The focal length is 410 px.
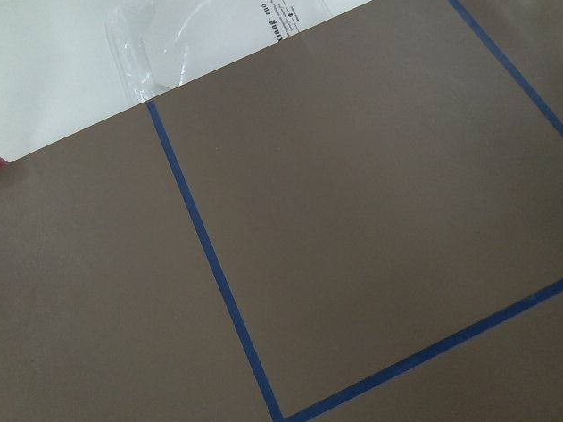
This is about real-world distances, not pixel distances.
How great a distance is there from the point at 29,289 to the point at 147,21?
0.476 meters

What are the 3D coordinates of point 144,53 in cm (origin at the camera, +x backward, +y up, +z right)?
(-67.4, 25.6, -22.1)

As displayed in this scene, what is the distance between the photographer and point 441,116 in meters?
0.473

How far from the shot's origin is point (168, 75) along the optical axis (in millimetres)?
653

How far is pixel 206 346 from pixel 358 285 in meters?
0.162

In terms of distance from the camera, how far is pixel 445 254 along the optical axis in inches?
16.46

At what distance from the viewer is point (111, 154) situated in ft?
1.633

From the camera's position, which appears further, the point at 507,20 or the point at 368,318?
the point at 507,20

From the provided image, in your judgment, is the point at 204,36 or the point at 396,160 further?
the point at 204,36

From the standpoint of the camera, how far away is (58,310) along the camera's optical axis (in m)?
0.438

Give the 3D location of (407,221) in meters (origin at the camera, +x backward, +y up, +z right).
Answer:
(-0.434, -0.011, 0.131)

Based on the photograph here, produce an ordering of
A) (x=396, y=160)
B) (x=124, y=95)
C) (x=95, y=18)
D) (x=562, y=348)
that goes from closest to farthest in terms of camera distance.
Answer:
(x=562, y=348), (x=396, y=160), (x=124, y=95), (x=95, y=18)

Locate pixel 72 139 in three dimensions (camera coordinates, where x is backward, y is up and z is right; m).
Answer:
(-0.511, 0.088, -0.257)

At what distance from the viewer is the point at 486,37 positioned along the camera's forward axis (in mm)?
503

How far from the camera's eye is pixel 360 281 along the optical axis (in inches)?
16.43

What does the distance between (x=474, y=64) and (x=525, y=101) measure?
0.238 feet

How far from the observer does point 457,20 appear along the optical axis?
51.6 centimetres

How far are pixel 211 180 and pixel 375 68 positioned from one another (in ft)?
0.787

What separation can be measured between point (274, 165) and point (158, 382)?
255 millimetres

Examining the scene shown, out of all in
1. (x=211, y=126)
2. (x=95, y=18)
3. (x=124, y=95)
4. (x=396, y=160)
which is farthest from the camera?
(x=95, y=18)

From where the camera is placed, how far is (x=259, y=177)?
469mm

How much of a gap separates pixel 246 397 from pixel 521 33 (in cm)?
51.8

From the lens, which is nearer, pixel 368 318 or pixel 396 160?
pixel 368 318
